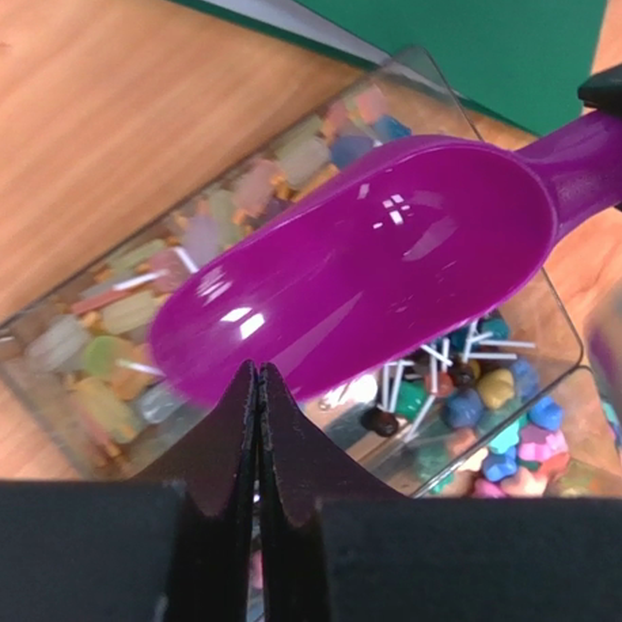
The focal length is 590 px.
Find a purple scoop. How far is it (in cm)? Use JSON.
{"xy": [423, 235], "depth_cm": 17.7}
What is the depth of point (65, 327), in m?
0.280
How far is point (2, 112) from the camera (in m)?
0.274
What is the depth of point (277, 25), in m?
0.300
